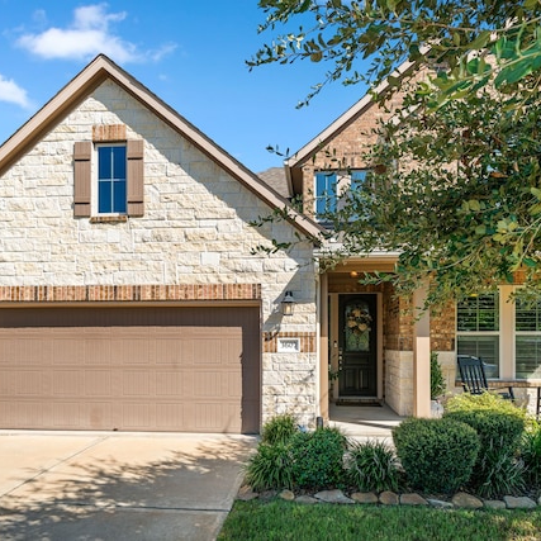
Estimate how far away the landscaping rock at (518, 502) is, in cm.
549.2
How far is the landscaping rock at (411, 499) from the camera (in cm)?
554.3
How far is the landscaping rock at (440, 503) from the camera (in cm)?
545.7
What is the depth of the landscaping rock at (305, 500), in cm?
558.6
